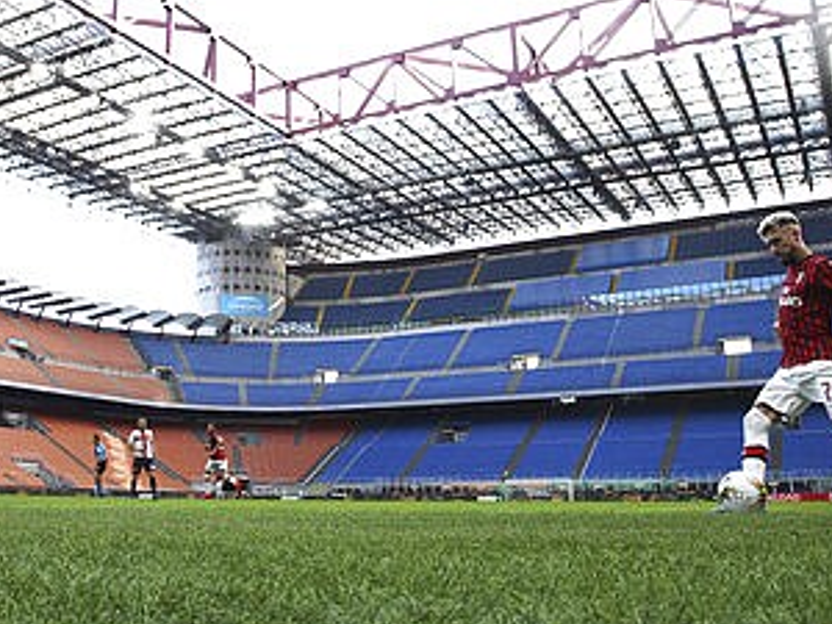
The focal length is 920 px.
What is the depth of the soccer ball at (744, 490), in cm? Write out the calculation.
Opposite edges: (716, 490), (765, 490)
Physical size ≈ 37.0 cm
Size in pixels = 765 − 716 = 49 px
Depth = focal length × physical size / size in pixels = 920 × 37.0 / 49 = 694.7 cm
